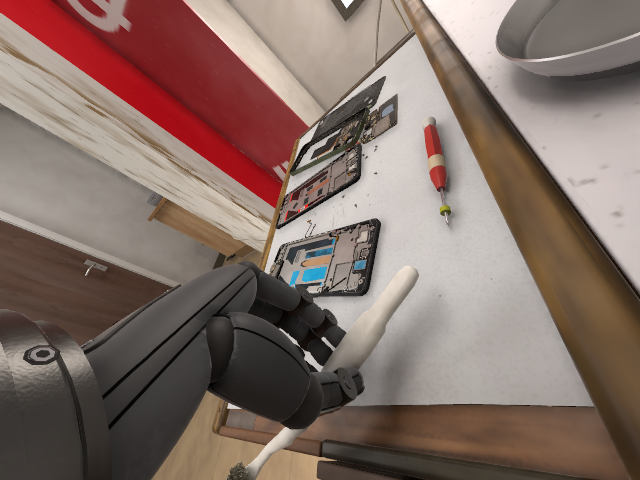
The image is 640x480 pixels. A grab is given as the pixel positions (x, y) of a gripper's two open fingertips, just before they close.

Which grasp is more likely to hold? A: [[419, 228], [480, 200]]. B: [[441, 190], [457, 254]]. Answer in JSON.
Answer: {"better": "A", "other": "blocked"}

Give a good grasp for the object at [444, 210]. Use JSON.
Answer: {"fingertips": [[424, 221], [474, 214]]}

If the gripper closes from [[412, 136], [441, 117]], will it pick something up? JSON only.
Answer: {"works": false, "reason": "off_balance"}

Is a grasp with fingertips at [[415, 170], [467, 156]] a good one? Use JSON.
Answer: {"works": true}

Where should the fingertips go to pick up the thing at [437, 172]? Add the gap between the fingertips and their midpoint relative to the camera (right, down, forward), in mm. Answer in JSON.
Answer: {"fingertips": [[418, 170], [459, 149]], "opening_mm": 34, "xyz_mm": [101, -68, 211]}

